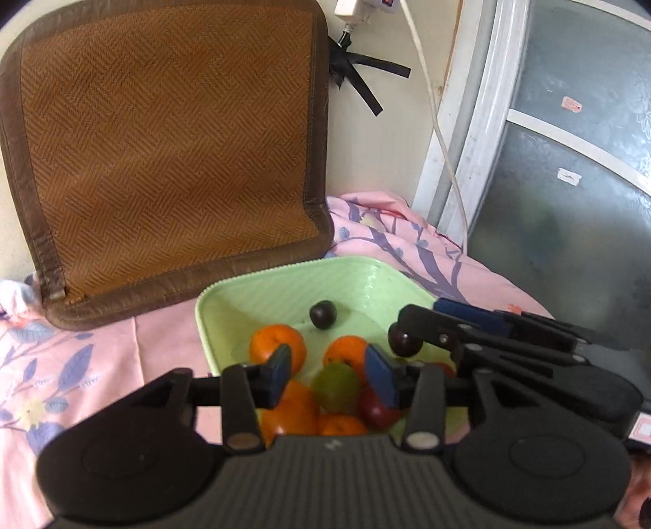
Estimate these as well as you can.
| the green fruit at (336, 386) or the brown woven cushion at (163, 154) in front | the green fruit |
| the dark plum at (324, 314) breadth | 24mm |
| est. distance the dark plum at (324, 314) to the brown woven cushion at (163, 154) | 229mm |
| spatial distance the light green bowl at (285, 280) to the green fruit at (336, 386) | 108mm |
